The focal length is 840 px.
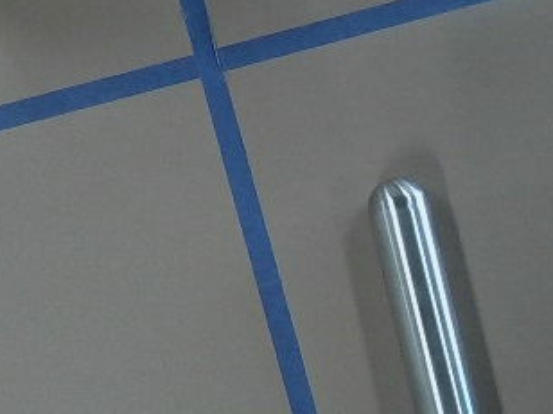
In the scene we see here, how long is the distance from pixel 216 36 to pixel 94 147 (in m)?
0.067

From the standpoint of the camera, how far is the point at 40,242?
0.340 m

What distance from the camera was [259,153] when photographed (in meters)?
0.342

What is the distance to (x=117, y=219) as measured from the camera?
34.1cm

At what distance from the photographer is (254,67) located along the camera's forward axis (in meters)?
0.343

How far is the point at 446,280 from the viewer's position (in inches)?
12.97

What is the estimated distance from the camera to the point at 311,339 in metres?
0.338

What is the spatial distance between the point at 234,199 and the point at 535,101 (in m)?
0.130

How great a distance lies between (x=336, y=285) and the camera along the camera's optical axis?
33.9 cm

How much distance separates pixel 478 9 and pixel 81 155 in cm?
17.2

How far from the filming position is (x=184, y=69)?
0.343 metres

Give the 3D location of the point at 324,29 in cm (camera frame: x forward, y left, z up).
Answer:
(34.4, -2.0, 7.2)

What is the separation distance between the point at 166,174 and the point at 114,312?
6.0cm

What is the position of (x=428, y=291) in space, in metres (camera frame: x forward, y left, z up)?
(0.327, -0.060, -0.033)

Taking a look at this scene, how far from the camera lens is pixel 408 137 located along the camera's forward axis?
342 millimetres

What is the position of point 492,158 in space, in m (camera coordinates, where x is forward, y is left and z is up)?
(0.341, -0.089, 0.020)

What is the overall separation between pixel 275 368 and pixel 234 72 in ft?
0.399

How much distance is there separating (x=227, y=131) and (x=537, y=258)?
0.137m
